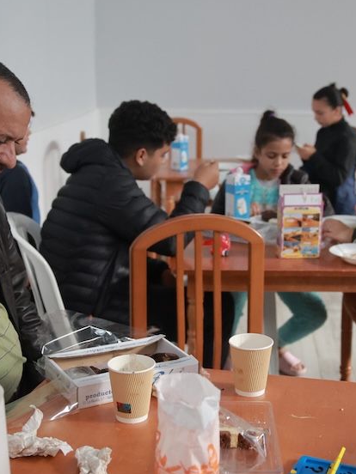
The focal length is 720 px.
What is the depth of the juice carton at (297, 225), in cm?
222.3
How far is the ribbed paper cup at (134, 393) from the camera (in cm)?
113.3
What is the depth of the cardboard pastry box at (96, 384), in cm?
122.9
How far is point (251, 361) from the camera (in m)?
1.240
